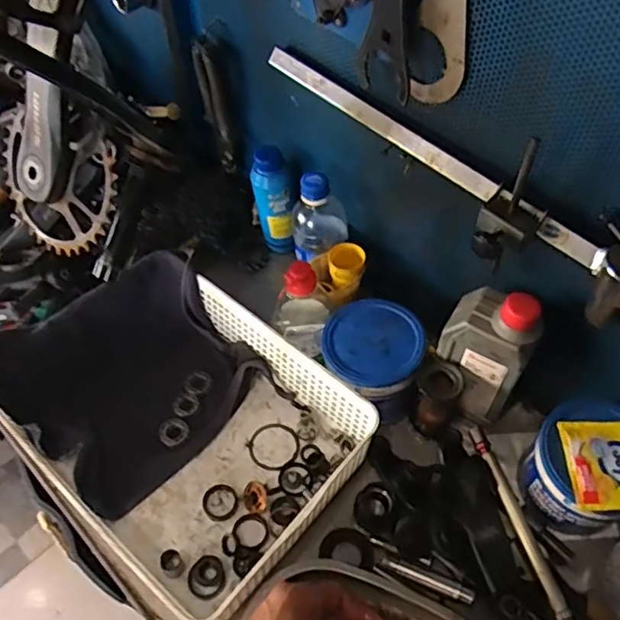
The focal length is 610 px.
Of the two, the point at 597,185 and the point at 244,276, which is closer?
the point at 597,185

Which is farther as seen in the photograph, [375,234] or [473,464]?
[375,234]

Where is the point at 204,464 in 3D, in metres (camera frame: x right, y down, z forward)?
(-0.109, 0.160, 0.627)

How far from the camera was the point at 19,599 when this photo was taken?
52.92 inches

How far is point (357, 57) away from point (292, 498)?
0.416 metres

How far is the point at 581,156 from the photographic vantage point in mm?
459

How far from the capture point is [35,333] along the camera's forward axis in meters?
0.622

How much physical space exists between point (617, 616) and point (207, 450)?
41.7cm

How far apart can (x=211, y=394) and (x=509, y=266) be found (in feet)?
1.120

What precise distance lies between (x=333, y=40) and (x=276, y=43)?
94 millimetres

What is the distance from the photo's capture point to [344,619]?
1.504 ft

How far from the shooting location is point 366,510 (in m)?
0.597

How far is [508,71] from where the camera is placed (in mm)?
463

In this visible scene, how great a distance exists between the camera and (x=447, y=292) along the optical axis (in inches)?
26.02

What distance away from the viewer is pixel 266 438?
64.6cm

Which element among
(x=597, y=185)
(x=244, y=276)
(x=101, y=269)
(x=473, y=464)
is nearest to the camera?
(x=597, y=185)

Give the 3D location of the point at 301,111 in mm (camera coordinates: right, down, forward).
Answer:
(-9, -214, 656)

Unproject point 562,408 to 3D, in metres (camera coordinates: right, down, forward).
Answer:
(0.233, 0.090, 0.560)

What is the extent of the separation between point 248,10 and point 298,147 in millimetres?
152

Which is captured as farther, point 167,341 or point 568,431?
point 167,341

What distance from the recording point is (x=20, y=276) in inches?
25.66

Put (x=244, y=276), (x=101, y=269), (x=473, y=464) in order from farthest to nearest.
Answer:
1. (x=244, y=276)
2. (x=473, y=464)
3. (x=101, y=269)

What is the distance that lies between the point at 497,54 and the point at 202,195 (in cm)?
43.6
